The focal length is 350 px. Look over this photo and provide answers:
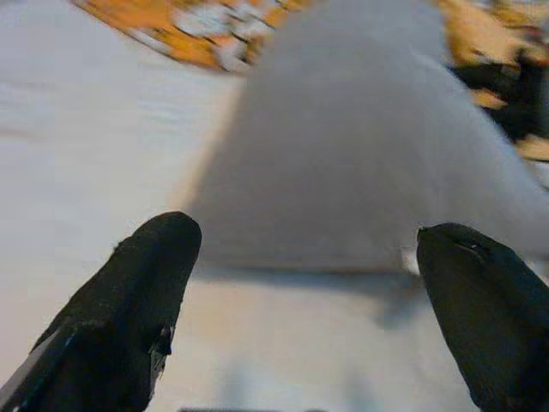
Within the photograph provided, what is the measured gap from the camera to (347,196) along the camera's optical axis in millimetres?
229

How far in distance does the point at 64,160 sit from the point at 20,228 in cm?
10.4

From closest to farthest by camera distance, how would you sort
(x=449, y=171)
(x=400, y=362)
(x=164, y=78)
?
(x=449, y=171) < (x=400, y=362) < (x=164, y=78)

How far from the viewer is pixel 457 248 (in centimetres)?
8.3

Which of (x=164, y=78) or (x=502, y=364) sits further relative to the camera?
(x=164, y=78)

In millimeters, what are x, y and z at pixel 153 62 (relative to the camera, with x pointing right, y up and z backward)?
(-206, 241, -579)

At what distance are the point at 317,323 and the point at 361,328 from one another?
3.5 centimetres

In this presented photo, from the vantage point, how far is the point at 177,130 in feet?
1.479

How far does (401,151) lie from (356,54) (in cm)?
9.5

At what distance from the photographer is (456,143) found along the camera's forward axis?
0.733ft

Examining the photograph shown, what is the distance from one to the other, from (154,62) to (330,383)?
548 mm

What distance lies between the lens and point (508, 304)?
6.6 centimetres

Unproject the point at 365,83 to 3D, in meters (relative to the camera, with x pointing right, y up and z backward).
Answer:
(0.062, 0.088, -0.248)

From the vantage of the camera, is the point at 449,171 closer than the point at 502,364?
No

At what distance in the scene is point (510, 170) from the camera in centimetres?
22.2

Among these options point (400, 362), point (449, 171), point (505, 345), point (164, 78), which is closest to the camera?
point (505, 345)

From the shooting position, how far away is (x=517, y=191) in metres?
0.220

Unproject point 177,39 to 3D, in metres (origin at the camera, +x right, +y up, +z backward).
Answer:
(-0.180, 0.299, -0.620)

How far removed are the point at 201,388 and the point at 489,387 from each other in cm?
21.6

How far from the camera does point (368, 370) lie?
260mm

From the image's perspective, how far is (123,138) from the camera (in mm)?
436

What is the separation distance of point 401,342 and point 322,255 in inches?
4.17

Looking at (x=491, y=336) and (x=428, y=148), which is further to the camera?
(x=428, y=148)
